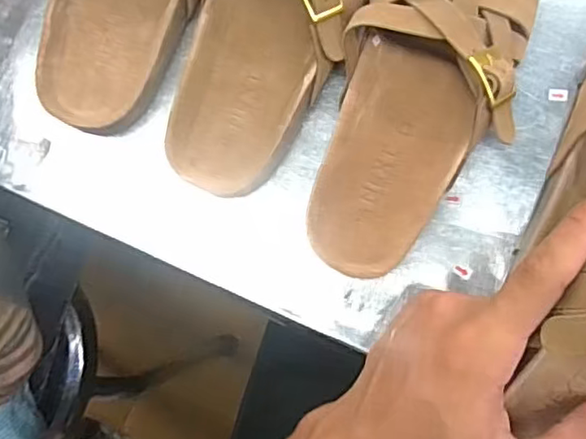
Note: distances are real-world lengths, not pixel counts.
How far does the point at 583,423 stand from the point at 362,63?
8.59 inches

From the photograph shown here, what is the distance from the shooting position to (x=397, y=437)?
0.281m

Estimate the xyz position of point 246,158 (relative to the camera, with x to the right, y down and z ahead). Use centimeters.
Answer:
(-2.6, -3.6, 34.7)

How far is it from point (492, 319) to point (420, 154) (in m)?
0.116

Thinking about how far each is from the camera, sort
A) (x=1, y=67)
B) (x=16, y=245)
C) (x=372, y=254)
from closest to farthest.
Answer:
(x=372, y=254), (x=1, y=67), (x=16, y=245)

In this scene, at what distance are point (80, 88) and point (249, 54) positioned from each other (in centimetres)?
10.3

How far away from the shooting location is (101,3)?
36.8 cm

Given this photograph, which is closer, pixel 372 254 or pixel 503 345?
pixel 503 345

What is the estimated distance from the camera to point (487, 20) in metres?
0.316

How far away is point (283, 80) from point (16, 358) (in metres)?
0.225

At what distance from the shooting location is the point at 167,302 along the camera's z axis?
1.102 m

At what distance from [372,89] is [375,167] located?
4.6 centimetres

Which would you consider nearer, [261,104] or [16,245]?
[261,104]

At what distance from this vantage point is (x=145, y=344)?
3.620 feet

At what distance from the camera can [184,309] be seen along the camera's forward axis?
1.118m

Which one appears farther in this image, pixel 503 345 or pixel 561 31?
pixel 561 31

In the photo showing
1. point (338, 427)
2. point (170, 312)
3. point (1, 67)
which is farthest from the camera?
point (170, 312)

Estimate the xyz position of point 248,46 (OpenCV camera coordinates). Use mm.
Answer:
(-26, -104, 354)

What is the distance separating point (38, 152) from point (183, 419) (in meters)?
0.872

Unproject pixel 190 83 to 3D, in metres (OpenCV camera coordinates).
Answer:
(-0.059, -0.080, 0.351)

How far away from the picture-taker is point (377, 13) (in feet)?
1.030

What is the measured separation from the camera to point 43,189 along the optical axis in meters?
0.374

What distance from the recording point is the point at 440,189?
1.072 ft
